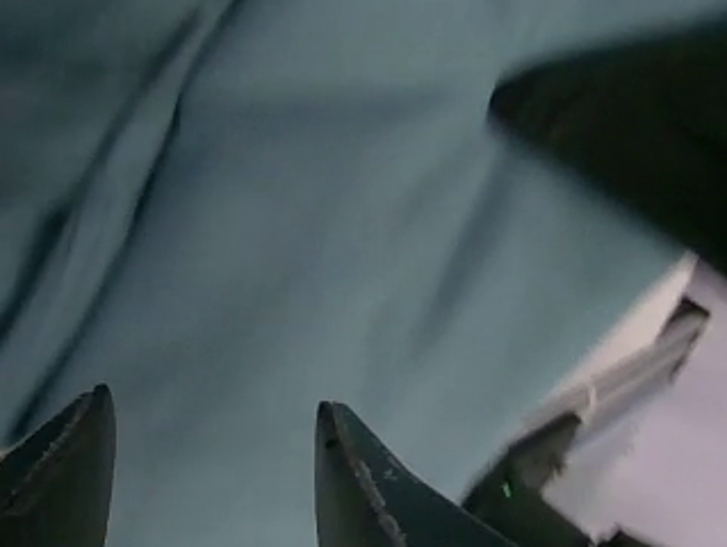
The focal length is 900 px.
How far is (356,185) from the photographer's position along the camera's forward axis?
0.204m

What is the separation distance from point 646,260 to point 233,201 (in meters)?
0.101

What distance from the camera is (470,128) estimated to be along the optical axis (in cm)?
21.1

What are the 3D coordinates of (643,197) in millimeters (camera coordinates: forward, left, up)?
(195, -58, 16)

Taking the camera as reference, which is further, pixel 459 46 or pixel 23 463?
pixel 459 46

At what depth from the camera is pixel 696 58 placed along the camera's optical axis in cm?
19.3

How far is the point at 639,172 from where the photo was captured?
7.71 inches

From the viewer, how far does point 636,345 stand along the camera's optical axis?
630 mm

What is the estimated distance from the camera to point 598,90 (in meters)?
0.201

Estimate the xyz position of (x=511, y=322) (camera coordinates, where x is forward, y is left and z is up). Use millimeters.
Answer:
(232, -37, -13)

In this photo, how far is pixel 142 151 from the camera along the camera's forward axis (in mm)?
189

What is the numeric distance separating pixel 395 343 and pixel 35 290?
0.088m

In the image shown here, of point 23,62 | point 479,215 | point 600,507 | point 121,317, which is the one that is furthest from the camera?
point 600,507

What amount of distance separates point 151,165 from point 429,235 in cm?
6.8

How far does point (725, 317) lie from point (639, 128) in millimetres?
574

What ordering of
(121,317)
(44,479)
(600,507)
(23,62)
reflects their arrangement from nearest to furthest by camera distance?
(44,479) < (23,62) < (121,317) < (600,507)

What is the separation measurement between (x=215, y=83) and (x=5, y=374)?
79mm

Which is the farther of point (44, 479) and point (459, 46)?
point (459, 46)

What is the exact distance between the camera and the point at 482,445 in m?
0.249

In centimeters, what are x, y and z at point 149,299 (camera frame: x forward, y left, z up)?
(19.5, 4.8, -0.6)

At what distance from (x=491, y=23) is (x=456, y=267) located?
0.057 m

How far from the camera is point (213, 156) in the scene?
193 mm

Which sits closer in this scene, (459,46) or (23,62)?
(23,62)
